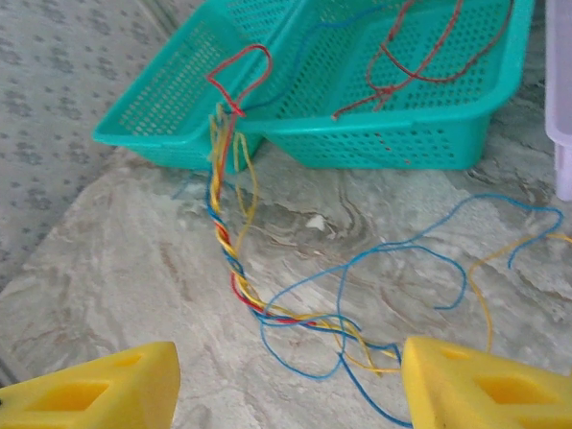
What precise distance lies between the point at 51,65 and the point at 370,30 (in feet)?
1.897

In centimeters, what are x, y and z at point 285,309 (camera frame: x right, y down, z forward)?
(-0.1, 9.0, 35.4)

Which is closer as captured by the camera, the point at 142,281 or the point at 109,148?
the point at 142,281

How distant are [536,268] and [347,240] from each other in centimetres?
15.6

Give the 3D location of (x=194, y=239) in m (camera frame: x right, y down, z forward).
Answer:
(-0.116, 0.032, 0.474)

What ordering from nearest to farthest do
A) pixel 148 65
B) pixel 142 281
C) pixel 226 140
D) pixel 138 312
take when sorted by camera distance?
pixel 226 140, pixel 138 312, pixel 142 281, pixel 148 65

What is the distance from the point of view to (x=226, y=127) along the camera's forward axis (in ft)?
1.186

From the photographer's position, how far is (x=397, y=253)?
0.334 m

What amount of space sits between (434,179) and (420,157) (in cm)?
3.1

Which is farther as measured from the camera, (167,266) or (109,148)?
(109,148)

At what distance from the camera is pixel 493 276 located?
0.286m

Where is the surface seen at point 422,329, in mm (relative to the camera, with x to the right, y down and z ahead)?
(105, 89, 287)

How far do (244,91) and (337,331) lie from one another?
264 mm

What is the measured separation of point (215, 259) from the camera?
1.431ft

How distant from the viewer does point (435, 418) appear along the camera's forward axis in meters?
0.075

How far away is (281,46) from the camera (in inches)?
17.31

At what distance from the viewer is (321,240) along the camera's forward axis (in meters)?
0.381

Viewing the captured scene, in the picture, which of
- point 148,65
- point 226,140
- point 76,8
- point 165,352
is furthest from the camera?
point 76,8

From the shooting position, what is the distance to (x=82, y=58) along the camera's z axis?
0.729 metres

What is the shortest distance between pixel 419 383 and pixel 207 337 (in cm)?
32.5

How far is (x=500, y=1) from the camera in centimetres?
45.7

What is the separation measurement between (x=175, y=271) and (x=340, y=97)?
1.008 feet

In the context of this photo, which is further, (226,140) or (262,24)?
(262,24)
